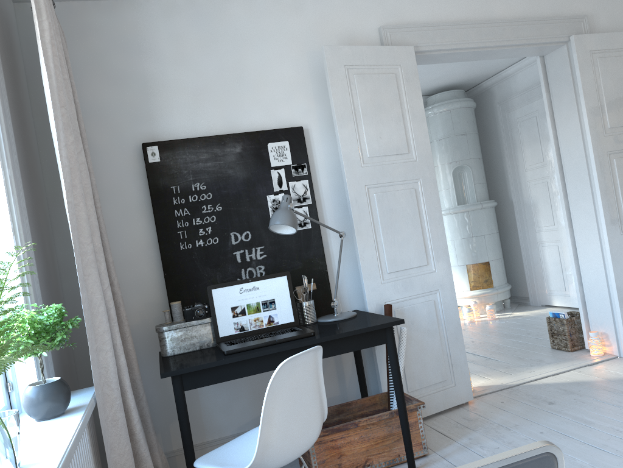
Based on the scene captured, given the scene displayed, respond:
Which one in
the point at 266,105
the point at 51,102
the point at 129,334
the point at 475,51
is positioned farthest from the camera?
the point at 475,51

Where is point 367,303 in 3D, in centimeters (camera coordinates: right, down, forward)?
(33, 36, 322)

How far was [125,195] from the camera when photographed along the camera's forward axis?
9.95 feet

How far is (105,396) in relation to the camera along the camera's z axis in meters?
2.20

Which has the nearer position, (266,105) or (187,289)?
(187,289)

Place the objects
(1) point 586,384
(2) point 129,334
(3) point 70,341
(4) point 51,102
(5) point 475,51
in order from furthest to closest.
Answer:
(5) point 475,51
(1) point 586,384
(3) point 70,341
(2) point 129,334
(4) point 51,102

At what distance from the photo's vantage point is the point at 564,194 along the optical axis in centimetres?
420

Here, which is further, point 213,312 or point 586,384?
point 586,384

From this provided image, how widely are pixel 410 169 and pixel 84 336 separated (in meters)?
2.16

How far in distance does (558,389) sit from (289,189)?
2.16 metres

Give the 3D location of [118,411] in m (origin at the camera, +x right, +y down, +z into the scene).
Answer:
(-0.80, 0.69, 2.23)

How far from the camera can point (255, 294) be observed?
9.27 feet

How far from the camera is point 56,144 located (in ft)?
7.40

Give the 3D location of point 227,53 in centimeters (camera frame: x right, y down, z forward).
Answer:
(-50, -114, 323)

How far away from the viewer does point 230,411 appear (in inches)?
124

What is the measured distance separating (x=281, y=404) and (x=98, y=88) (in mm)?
2119

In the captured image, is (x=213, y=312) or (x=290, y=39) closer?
(x=213, y=312)

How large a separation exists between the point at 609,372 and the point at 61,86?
3684 millimetres

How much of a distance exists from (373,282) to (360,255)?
0.60ft

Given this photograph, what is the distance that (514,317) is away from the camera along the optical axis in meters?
6.05

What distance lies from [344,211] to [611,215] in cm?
200

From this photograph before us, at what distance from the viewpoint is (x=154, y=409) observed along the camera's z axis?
3021 mm

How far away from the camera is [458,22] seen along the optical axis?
143 inches
